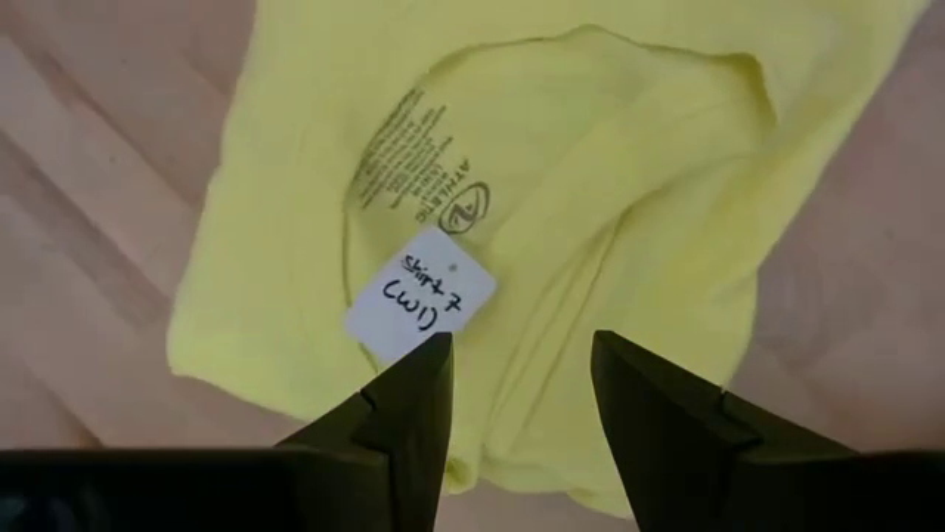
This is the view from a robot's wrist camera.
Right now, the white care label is 7.0 cm from the gripper tips.
